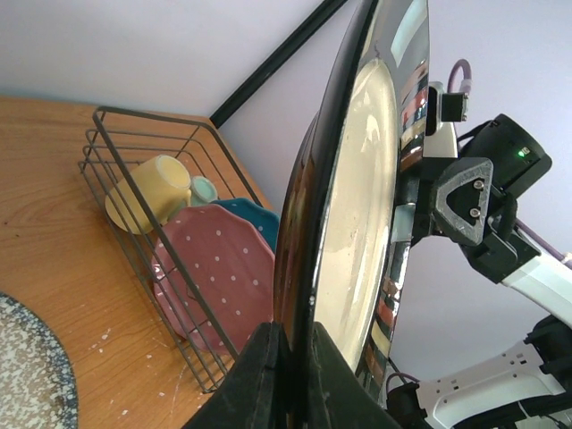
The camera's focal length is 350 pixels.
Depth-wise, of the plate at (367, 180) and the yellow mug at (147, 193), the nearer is the plate.
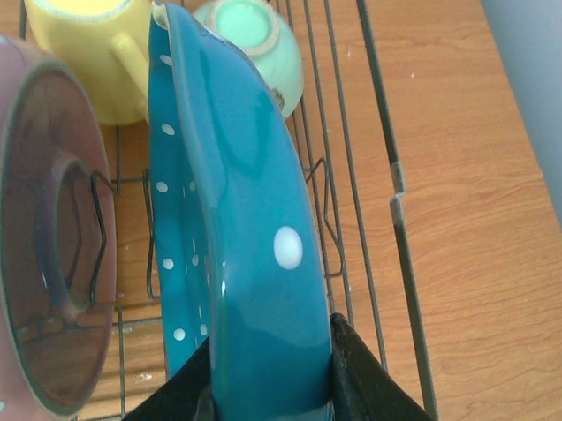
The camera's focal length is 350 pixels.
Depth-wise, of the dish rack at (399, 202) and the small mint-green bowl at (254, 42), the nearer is the small mint-green bowl.
